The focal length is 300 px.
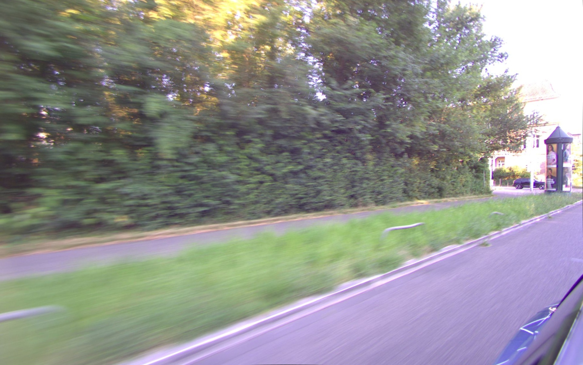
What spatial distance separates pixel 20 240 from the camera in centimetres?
606

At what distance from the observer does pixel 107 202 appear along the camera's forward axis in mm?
7111

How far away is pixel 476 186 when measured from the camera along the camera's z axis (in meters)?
22.6

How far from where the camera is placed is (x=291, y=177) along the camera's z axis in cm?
1058

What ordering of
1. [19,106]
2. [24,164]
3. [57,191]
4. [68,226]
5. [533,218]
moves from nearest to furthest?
[19,106]
[57,191]
[68,226]
[24,164]
[533,218]

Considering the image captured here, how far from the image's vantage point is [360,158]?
42.3 ft

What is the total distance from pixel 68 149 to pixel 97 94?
1.41 metres

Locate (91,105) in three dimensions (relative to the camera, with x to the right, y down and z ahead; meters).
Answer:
(-4.41, -1.59, 6.80)

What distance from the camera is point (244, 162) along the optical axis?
8.71m

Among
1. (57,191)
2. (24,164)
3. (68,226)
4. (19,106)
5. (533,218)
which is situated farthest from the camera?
(533,218)

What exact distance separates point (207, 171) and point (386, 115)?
8.72 metres

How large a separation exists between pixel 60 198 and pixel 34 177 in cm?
161

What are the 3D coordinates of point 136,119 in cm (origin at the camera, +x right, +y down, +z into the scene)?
(-380, -143, 757)

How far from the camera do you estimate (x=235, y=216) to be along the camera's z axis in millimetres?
9094

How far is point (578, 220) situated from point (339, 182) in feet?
28.0

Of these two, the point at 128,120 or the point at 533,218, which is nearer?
the point at 128,120

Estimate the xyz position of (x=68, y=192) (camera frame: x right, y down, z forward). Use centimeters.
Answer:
(-490, 28, 672)

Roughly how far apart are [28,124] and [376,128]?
11263 mm

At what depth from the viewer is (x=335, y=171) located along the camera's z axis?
11.9m

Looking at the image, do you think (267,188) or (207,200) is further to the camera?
(267,188)

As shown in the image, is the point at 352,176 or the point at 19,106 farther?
the point at 352,176

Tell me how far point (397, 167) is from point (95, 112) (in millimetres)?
11917

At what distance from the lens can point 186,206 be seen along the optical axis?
26.0 ft
